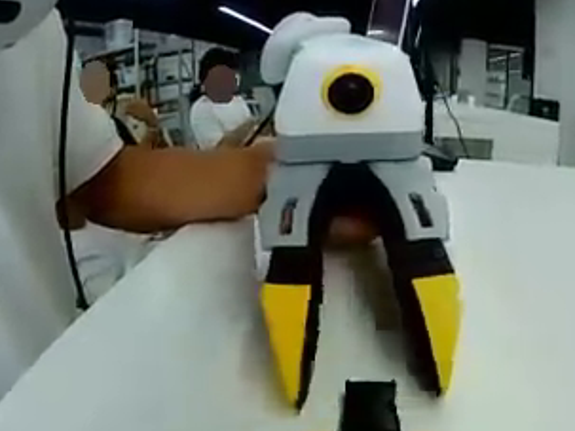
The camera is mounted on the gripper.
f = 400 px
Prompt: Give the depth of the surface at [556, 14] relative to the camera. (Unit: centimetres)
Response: approx. 359.1cm

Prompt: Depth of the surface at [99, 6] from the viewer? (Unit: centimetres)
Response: approx. 454.1cm

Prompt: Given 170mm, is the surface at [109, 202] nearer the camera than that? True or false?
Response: false

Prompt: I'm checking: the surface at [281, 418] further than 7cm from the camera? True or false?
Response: true

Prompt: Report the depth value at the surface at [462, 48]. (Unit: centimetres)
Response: approx. 512.1cm

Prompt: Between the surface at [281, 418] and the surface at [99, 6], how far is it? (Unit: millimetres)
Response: approx. 5958mm

